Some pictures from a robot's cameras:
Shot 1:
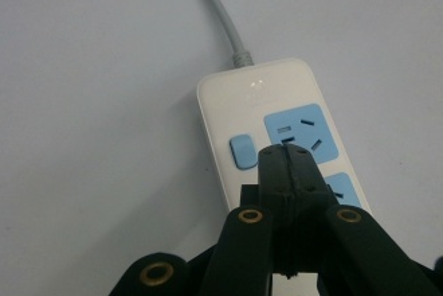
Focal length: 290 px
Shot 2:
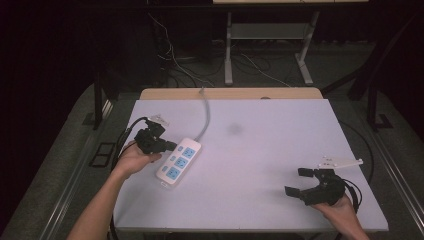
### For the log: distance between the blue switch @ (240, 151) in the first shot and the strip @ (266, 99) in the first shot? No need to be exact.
3 cm

